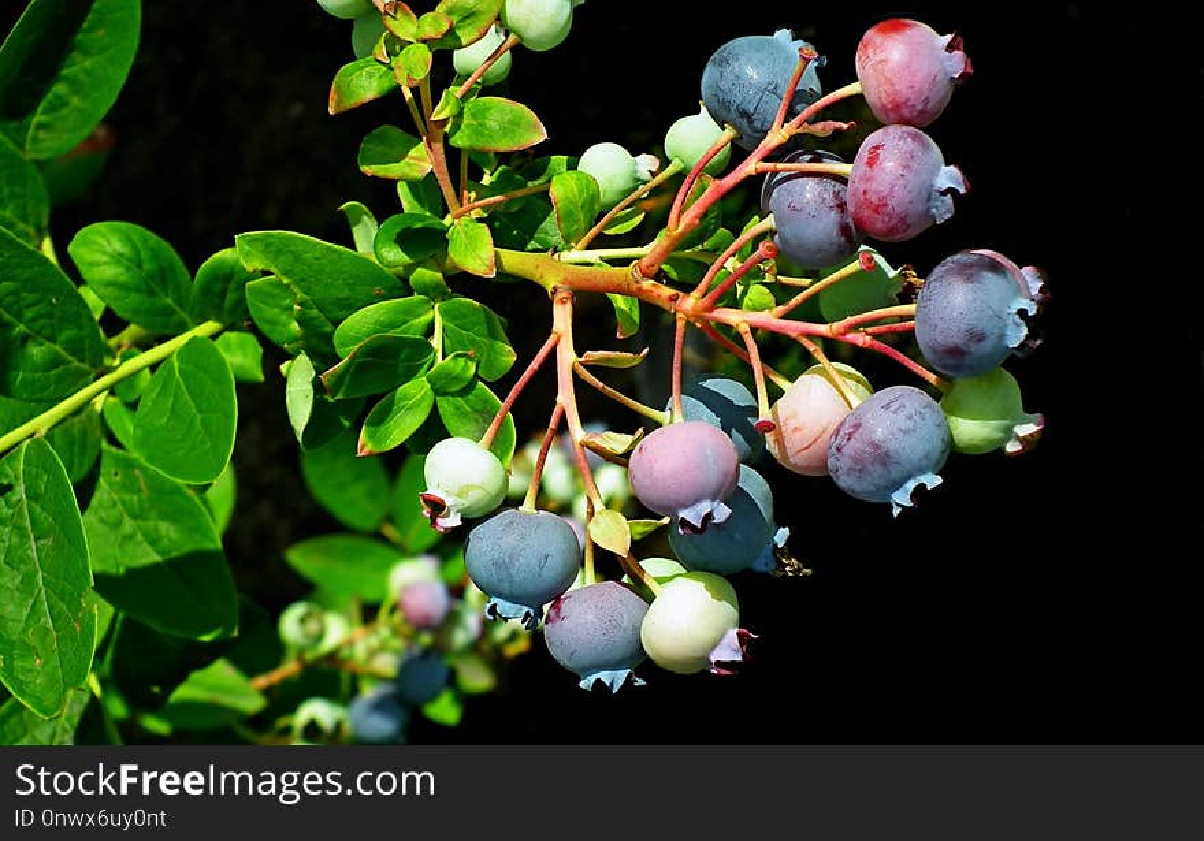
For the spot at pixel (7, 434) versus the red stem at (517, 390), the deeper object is the spot at pixel (7, 434).
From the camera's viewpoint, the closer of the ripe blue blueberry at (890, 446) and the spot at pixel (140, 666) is the ripe blue blueberry at (890, 446).
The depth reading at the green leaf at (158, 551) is 27.1 centimetres.
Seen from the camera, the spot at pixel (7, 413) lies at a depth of 25.4 centimetres.
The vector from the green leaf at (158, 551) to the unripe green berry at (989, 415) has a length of 12.1 centimetres.
